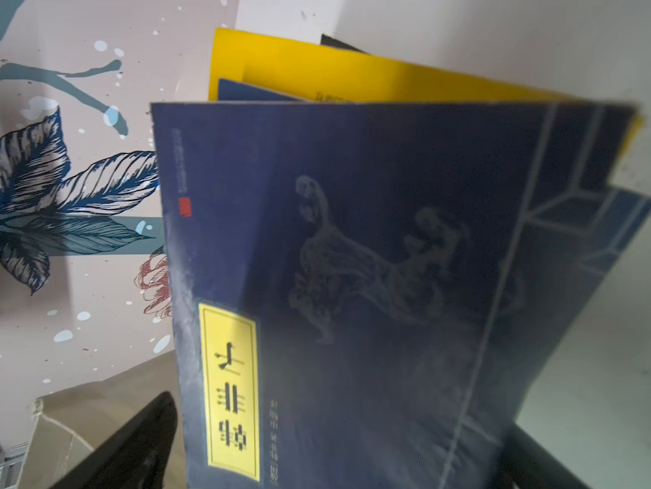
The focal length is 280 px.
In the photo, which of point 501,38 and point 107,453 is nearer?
point 107,453

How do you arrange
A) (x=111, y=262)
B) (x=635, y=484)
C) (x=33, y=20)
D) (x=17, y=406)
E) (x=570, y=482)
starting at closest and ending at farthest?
(x=570, y=482), (x=635, y=484), (x=33, y=20), (x=111, y=262), (x=17, y=406)

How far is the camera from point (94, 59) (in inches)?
15.11

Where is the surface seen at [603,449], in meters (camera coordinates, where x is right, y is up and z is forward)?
(0.107, -0.073, 0.112)

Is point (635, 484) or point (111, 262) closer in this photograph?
point (635, 484)

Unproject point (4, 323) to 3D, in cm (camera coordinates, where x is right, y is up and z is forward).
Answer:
(-60.5, -13.8, 52.1)

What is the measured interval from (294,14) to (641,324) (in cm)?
32.5

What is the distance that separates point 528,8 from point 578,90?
4.3 centimetres

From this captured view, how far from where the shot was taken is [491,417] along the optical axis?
62 mm

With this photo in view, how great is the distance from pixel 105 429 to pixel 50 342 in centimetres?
58.8

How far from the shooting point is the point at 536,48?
12.5 cm

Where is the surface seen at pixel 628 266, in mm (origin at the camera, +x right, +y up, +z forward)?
(109, -7, 105)

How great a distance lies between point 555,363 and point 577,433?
25 millimetres

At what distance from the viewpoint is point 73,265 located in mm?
526

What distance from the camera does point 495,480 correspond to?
0.069 metres

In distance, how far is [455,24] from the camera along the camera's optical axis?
0.151 meters

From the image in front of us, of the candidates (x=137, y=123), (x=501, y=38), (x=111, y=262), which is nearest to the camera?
(x=501, y=38)

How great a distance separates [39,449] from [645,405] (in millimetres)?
344

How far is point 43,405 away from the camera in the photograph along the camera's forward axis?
19.8 cm

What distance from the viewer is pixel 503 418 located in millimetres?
62

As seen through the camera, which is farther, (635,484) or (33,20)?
(33,20)

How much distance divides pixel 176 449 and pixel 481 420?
22.3cm

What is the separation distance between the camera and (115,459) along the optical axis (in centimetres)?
6.7
